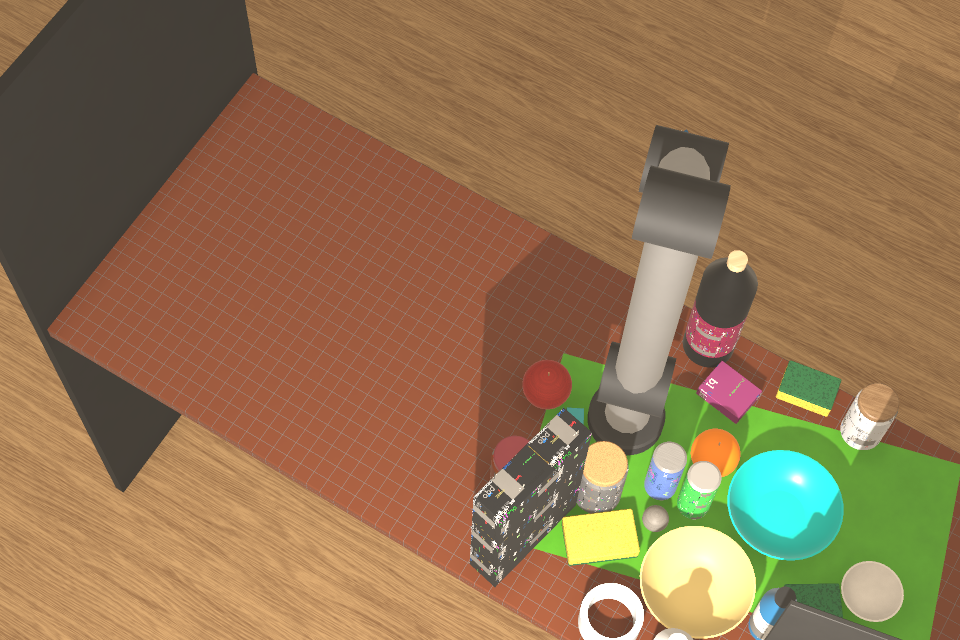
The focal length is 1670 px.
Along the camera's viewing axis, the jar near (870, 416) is 2.64 m out.
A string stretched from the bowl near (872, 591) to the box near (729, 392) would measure 0.39 m.
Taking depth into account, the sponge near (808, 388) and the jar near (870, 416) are 0.15 m apart.
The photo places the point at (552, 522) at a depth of 2.65 m.
